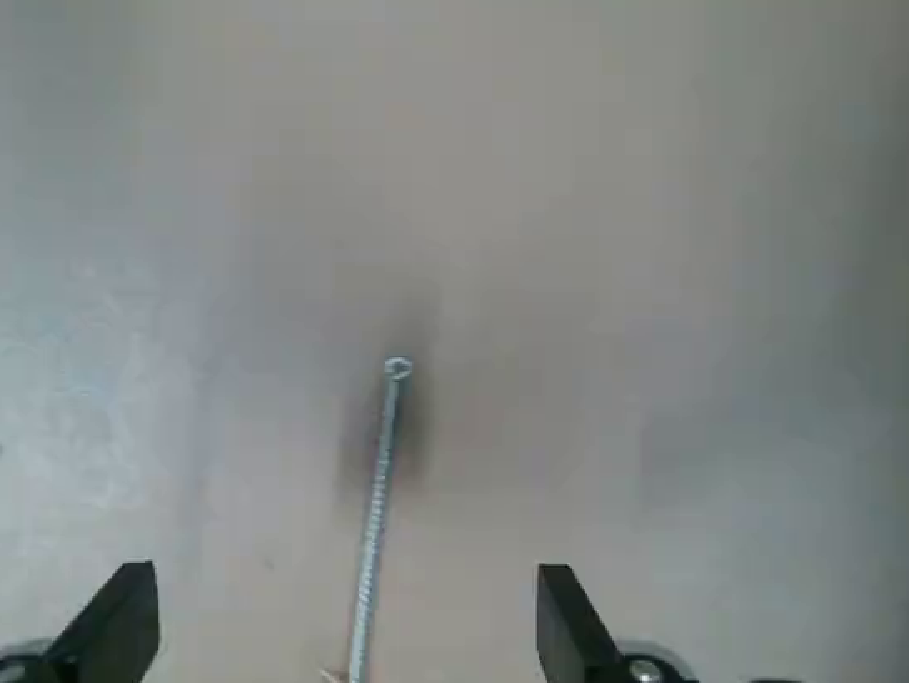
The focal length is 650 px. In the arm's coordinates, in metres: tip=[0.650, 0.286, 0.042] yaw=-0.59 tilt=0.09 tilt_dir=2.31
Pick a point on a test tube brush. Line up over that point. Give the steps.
Test tube brush: at (372, 511)
Where the gripper would land: (370, 515)
Gap right in the image ≈ 0.001 m
Gap up in the image ≈ 0.001 m
Image right, in the arm's axes = (cos(yaw), sin(yaw)) = (cos(-0.59), sin(-0.59)) = (0.831, -0.556)
Image up, in the arm's axes = (-sin(yaw), cos(yaw)) = (0.556, 0.831)
Move = gap right * image right + gap up * image up = 0.001 * (0.831, -0.556) + 0.001 * (0.556, 0.831) = (0.001, 0.000) m
Goal = tip + move = (0.650, 0.286) + (0.001, 0.000) = (0.651, 0.286) m
Distance to move = sqrt(0.001^2 + 0.000^2) = 0.001 m
Already lined up (within 0.02 m)? 0.001 < 0.02, so yes
